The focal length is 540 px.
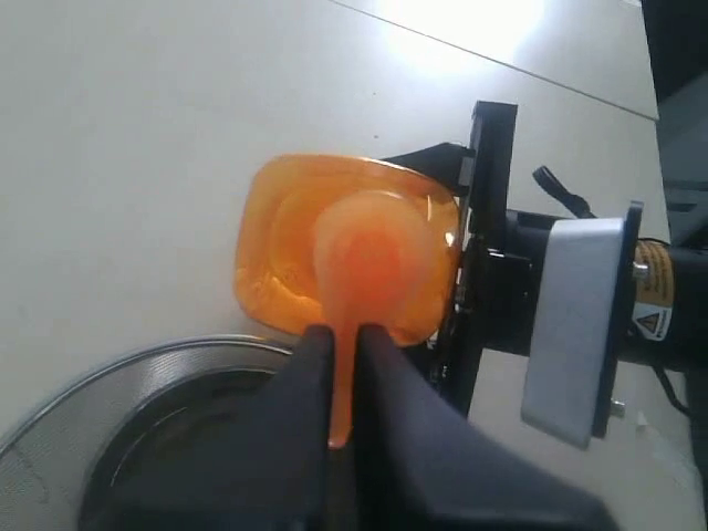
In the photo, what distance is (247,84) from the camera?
21.81 inches

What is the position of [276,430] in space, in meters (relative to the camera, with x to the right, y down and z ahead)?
(-0.010, 0.025, 0.073)

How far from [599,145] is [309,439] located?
2.019 feet

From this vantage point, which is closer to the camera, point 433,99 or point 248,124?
point 248,124

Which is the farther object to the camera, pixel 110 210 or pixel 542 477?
pixel 110 210

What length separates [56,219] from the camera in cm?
41.7

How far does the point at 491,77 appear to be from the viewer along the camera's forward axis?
64.4cm

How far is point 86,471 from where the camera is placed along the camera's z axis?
259 millimetres

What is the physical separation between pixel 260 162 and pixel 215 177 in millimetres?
45

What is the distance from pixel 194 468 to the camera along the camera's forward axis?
0.203 feet

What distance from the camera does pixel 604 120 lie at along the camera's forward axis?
635 millimetres

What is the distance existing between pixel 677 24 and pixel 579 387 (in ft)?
3.369

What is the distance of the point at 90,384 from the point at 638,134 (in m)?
0.614

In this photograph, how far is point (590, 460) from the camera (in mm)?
389

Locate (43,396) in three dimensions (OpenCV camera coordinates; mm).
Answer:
(-191, 96, 342)

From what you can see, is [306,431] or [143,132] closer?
[306,431]

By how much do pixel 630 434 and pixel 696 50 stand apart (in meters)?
0.938

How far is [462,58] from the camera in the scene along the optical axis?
25.89 inches

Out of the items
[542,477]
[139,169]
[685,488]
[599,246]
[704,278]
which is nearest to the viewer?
[542,477]

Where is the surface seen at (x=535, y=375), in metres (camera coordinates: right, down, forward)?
(0.069, 0.050, 0.204)

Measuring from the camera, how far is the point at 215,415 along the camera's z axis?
28.8cm

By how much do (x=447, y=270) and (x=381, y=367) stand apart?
0.143m

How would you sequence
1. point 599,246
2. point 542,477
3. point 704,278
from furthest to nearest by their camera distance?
1. point 704,278
2. point 599,246
3. point 542,477
